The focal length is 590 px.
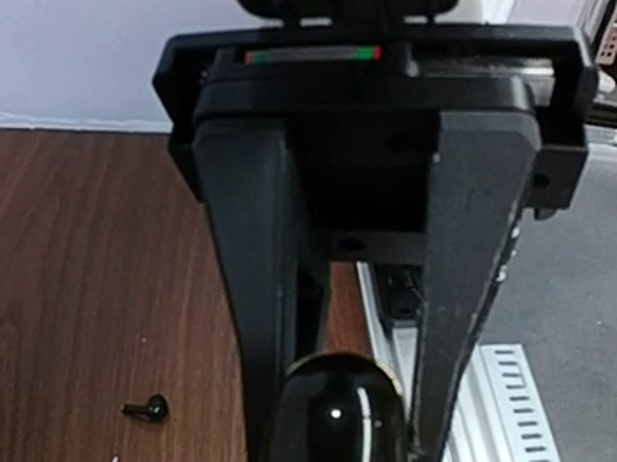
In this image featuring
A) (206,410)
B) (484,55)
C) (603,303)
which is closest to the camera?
(484,55)

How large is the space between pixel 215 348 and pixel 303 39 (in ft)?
1.098

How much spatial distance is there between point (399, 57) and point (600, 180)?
0.643 meters

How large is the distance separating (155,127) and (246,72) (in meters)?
0.529

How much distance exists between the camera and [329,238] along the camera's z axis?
14.9 cm

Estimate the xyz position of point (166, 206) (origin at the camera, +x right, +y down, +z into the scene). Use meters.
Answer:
(-0.129, -0.022, 0.527)

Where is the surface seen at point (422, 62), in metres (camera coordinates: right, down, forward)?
(0.024, -0.035, 0.120)

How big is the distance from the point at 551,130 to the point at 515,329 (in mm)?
385

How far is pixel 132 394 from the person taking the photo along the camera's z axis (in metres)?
0.387

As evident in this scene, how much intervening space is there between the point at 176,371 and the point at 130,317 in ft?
0.200

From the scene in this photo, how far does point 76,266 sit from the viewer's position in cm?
46.0

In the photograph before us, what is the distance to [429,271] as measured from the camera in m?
0.103

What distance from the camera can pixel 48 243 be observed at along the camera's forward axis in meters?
0.474

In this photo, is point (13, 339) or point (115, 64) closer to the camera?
point (13, 339)

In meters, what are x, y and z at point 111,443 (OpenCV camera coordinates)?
(-0.129, 0.141, 0.358)

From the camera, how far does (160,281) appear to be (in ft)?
1.519

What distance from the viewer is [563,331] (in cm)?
48.2

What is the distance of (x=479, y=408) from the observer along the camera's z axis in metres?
0.417

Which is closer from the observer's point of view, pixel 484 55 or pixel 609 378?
pixel 484 55

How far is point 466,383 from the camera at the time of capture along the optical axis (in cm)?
43.3

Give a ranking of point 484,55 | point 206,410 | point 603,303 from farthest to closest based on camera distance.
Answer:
point 603,303, point 206,410, point 484,55

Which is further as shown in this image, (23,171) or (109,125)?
(109,125)

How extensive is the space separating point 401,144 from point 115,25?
54.2cm
